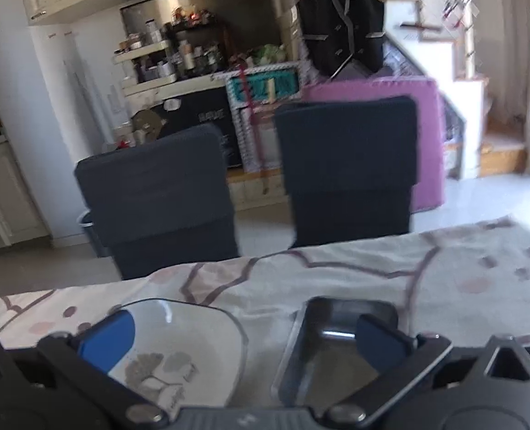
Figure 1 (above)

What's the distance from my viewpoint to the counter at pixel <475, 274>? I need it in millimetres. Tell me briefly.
Somewhere near 346 mm.
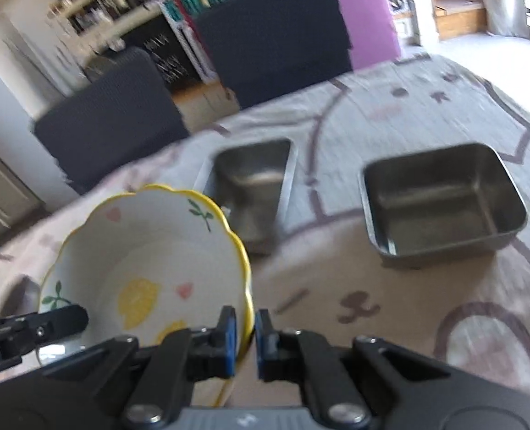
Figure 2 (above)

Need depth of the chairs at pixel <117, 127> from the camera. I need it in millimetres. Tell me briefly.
I'd estimate 854 mm.
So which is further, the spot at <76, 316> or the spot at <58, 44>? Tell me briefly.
The spot at <58, 44> is the more distant one.
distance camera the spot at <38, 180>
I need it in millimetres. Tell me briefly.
I'd say 2031 mm.
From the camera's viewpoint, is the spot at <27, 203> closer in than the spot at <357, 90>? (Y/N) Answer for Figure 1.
N
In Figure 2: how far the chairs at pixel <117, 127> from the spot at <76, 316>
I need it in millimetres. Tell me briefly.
Somewhere around 793 mm.
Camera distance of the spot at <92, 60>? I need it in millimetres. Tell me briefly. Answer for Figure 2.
1709 mm.
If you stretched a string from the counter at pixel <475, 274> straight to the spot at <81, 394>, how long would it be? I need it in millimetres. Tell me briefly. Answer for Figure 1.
Roughly 411 mm.
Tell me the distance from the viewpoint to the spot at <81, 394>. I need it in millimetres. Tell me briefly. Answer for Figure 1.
Estimated at 56 mm.
